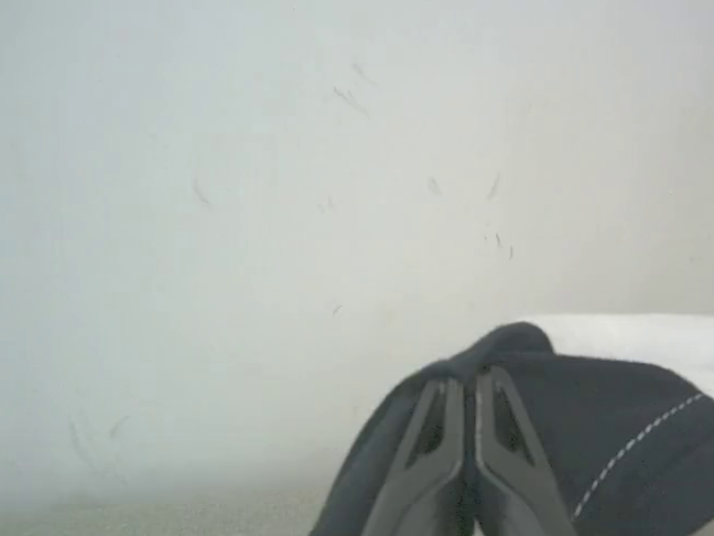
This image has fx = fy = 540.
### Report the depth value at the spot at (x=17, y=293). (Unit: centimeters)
I'd estimate 52.5 centimeters.

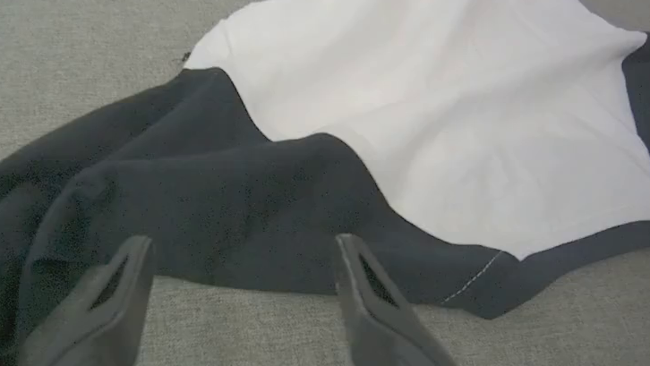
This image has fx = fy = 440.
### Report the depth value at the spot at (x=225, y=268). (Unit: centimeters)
I'd estimate 17.7 centimeters.

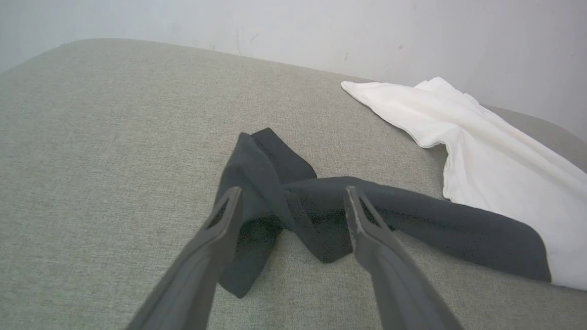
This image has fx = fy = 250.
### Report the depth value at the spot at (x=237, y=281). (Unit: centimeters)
I'd estimate 15.7 centimeters.

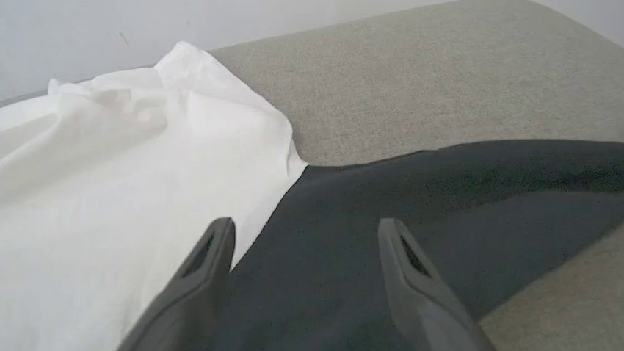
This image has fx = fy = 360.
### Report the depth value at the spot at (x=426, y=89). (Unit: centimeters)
I'd estimate 28.8 centimeters.

